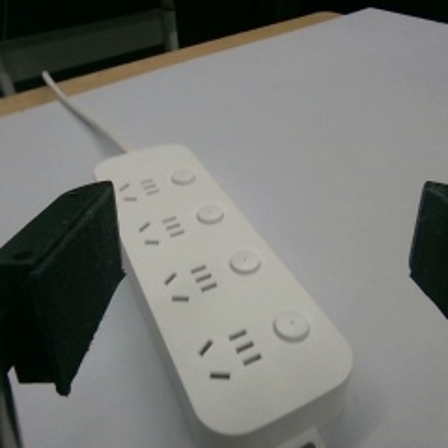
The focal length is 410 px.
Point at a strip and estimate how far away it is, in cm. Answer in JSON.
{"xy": [224, 280], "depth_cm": 19.6}
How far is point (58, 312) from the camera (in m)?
0.077
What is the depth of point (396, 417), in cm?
17.4
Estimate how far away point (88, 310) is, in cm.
9.0
